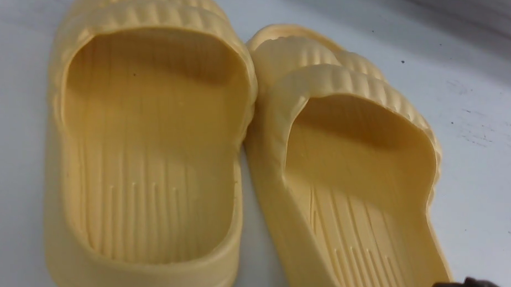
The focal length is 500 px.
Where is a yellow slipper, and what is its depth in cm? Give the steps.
Location: (354, 212)
Opposite edges: (263, 214), (431, 199)
Apparent size = √((431 − 263)² + (214 − 199)²) = 169 px
Physical size ≈ 9.3 cm
Depth = focal length × physical size / apparent size = 500 × 9.3 / 169 = 27.5 cm
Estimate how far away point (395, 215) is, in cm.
27.4
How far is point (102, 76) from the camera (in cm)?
26.7
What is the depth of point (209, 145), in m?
0.258
